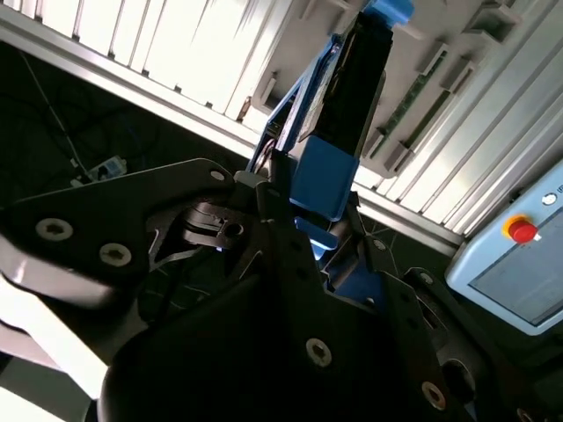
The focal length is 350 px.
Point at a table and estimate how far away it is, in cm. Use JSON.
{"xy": [176, 53], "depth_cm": 38.8}
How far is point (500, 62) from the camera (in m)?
0.392
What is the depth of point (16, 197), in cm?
137.1
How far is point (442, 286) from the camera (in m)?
0.119
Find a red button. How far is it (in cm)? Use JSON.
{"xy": [522, 230], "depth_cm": 43.7}
